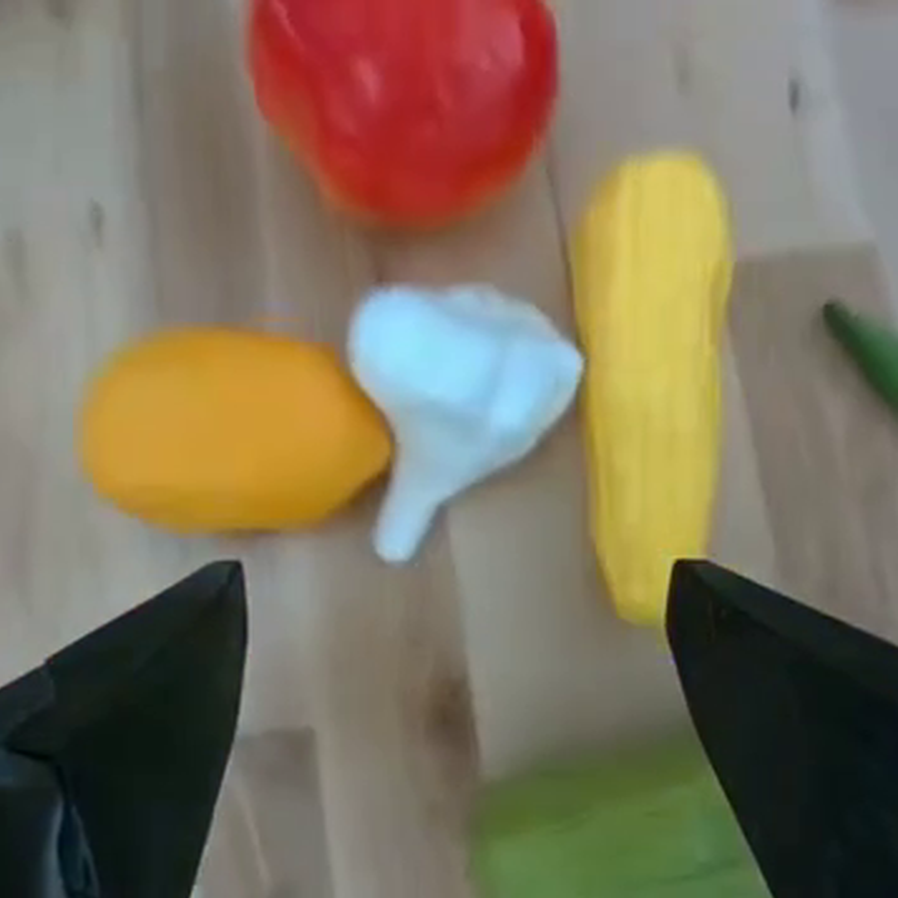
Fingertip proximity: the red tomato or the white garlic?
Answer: the white garlic
